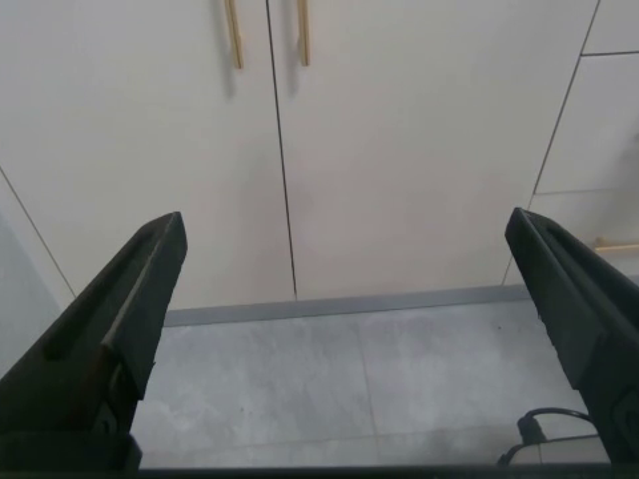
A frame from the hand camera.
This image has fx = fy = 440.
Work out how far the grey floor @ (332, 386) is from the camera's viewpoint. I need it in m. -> Around 0.839 metres
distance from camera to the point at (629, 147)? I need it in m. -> Around 0.695 metres
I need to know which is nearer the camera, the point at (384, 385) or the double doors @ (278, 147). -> The double doors @ (278, 147)
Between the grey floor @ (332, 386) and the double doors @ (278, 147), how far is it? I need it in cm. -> Around 47.8 centimetres
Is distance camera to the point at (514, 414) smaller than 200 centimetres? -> Yes
